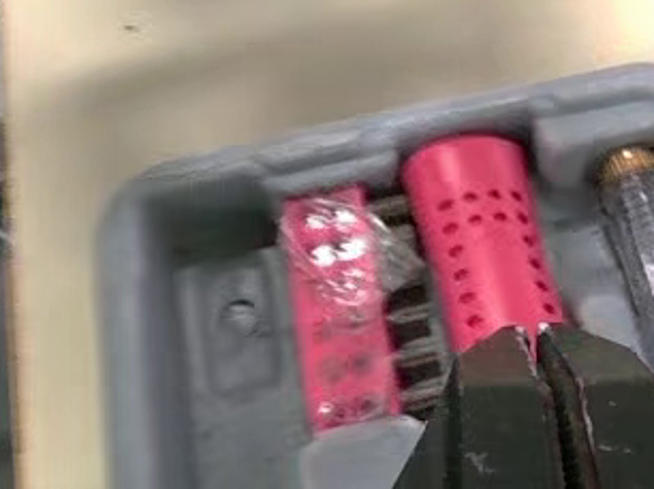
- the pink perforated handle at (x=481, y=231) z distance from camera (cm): 15
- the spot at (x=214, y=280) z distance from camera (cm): 17
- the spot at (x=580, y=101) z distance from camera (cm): 16
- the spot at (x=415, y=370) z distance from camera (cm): 15
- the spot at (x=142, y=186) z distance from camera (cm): 17
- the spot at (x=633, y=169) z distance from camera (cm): 15
